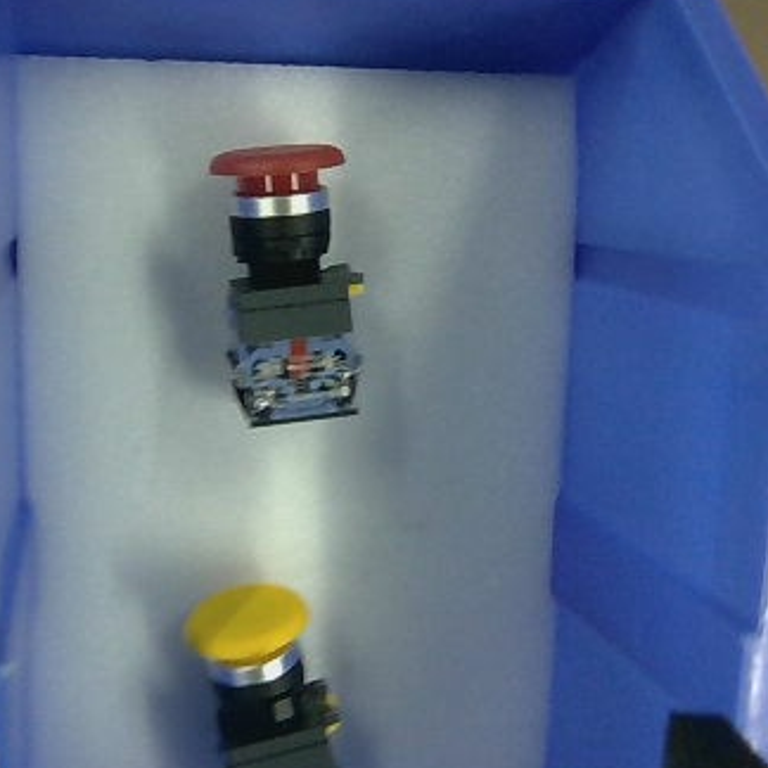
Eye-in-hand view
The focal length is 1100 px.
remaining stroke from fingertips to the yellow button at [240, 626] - 16.9 cm
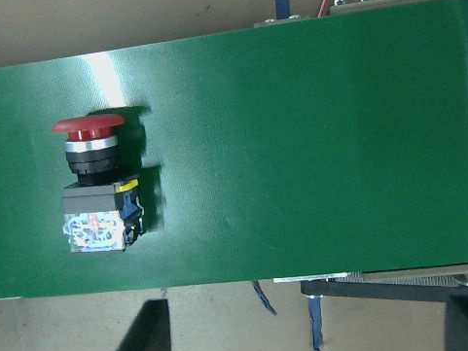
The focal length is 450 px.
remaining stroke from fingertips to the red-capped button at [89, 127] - 11.1 cm
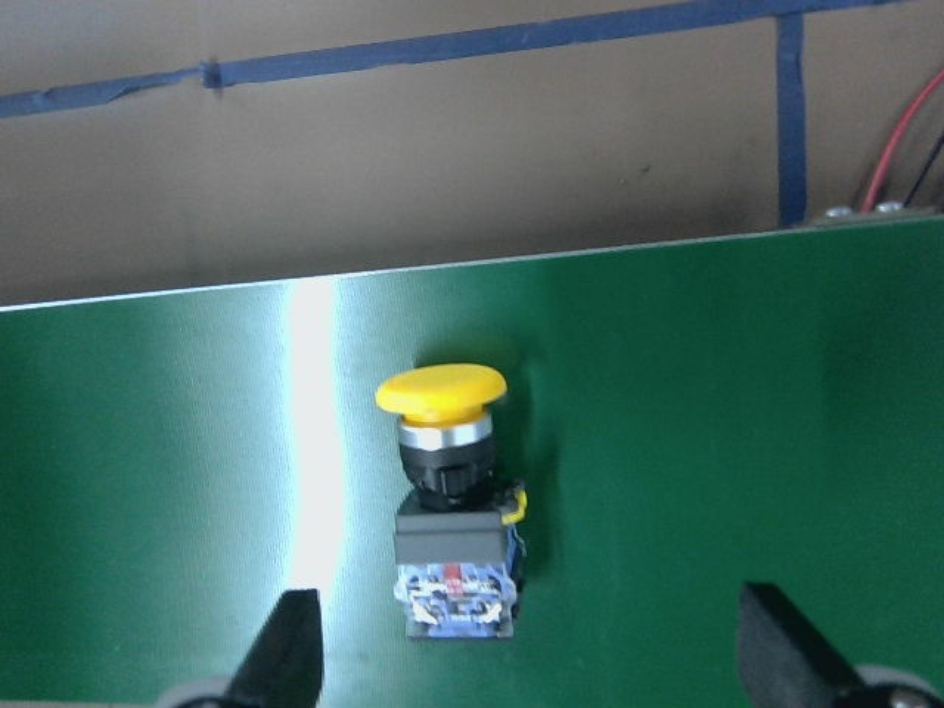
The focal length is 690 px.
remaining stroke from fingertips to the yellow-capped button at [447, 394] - 4.8 cm
